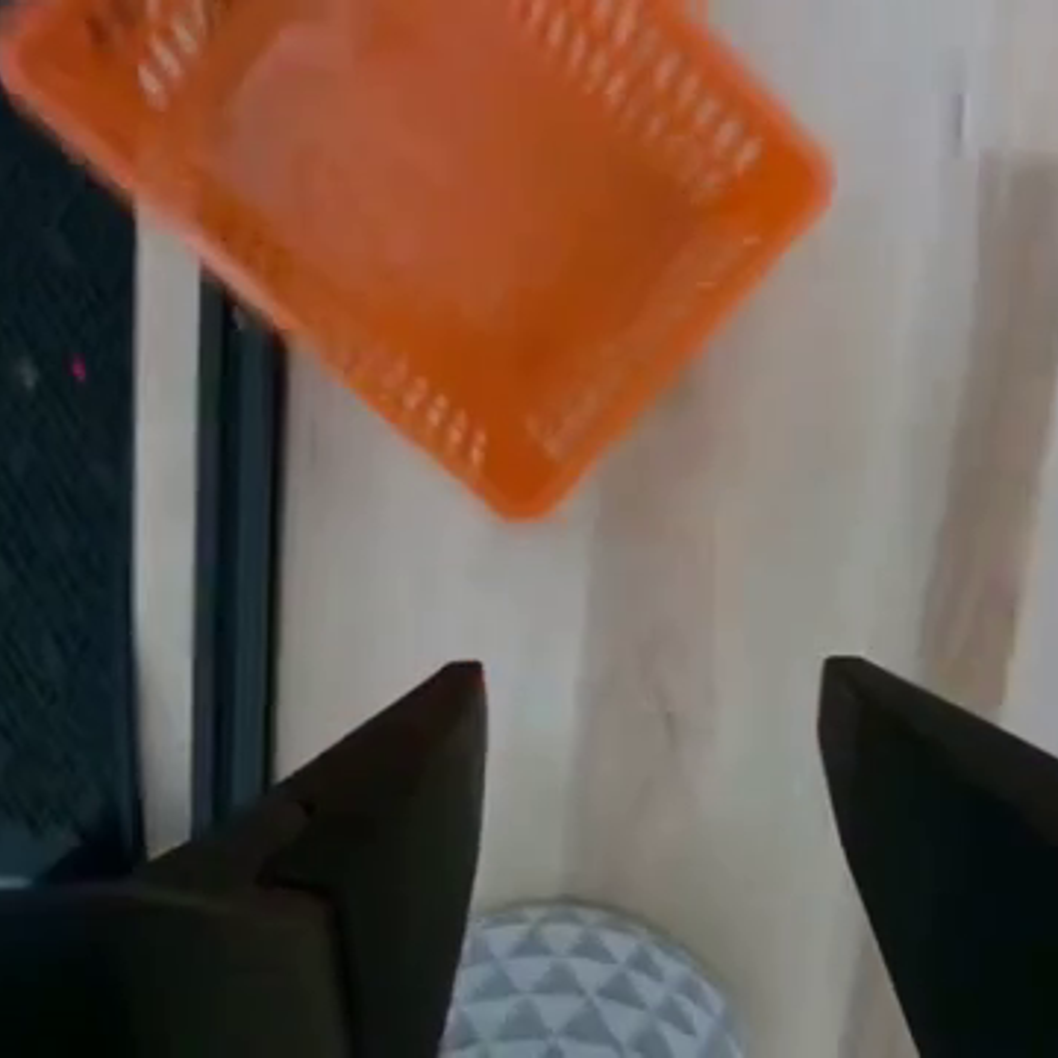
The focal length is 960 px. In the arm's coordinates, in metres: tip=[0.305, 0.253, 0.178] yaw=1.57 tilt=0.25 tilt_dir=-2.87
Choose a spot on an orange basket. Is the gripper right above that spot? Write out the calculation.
Orange basket: pixel (492, 186)
Spot straight below the gripper: (640, 535)
Error right in the picture ≈ -0.043 m
Error up in the picture ≈ 0.101 m
Picture right, in the arm's axes = (cos(yaw), sin(yaw)) = (cos(1.57), sin(1.57)) = (0.001, 1.000)
Picture up, in the arm's axes = (-sin(yaw), cos(yaw)) = (-1.000, 0.001)
Move = error right × picture right + error up × picture up = -0.043 × (0.001, 1.000) + 0.101 × (-1.000, 0.001) = (-0.101, -0.043) m
Goal = tip + move = (0.305, 0.253) + (-0.101, -0.043) = (0.204, 0.210) m
Distance to move = √((-0.101)² + (-0.043)²) = 0.110 m
Lined up (within 0.02 m)? 0.110 ≥ 0.02, so no
